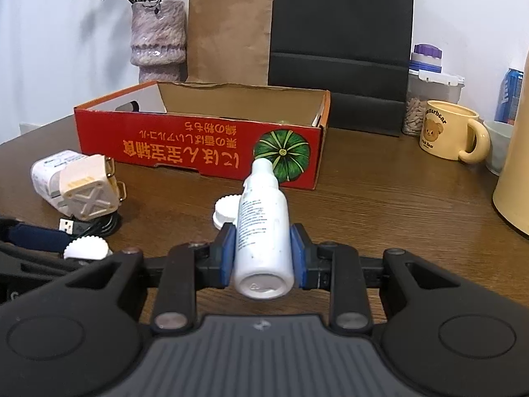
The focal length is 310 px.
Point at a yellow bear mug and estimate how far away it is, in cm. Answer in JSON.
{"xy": [453, 132], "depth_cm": 41.1}
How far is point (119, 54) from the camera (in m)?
0.789
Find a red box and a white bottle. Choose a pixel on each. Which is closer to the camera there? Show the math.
Red box: pixel (208, 128), depth ≈ 32.5 cm
White bottle: pixel (263, 272), depth ≈ 11.1 cm
Compare the depths: 11.1 < 32.5
Closer to the camera: white bottle
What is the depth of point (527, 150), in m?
0.234
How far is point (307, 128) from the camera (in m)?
0.302
